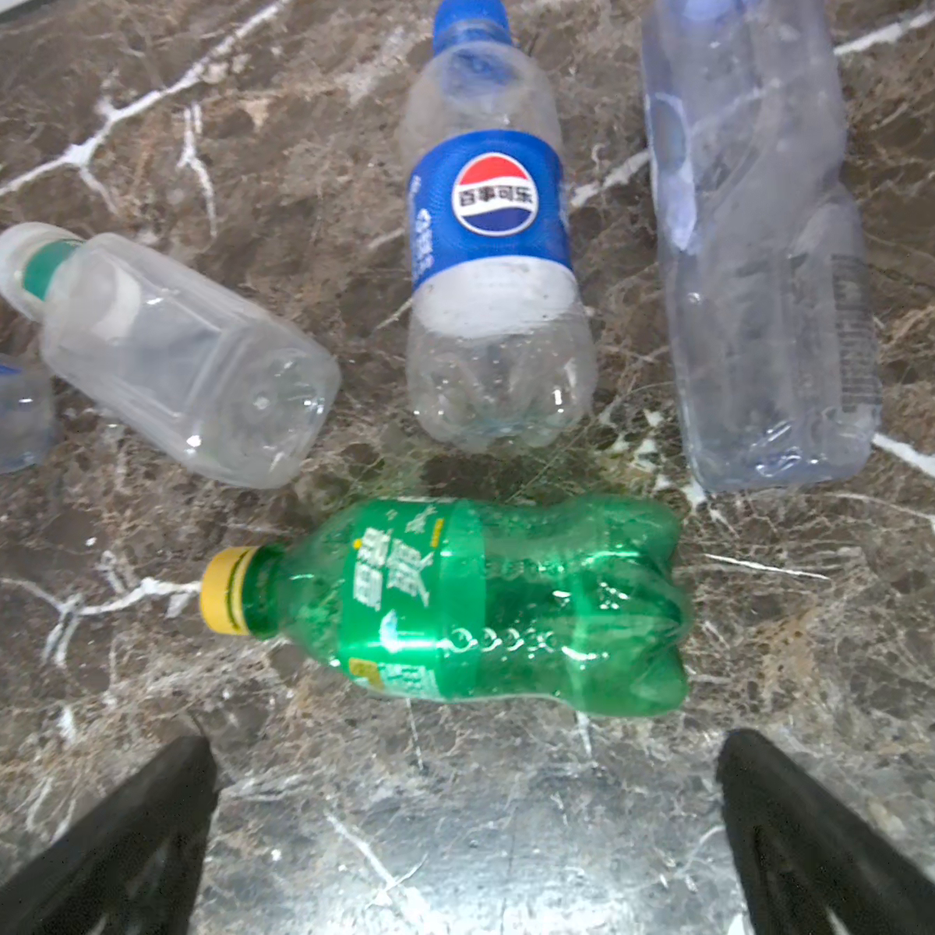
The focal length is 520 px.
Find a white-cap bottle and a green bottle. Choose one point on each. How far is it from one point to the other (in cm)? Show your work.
White-cap bottle: pixel (181, 357), depth ≈ 17.0 cm
Green bottle: pixel (489, 606), depth ≈ 14.6 cm
Offset across the image ≈ 12.1 cm
Depth offset = 17.0 − 14.6 = 2.4 cm
Total distance = √(offset across the image² + depth offset²) = √(12.1² + 2.4²) = 12.3 cm
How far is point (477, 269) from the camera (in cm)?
15.8
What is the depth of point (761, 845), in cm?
8.1
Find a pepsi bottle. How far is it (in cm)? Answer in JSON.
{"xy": [489, 242], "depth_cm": 15.9}
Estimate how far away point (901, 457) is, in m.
0.180
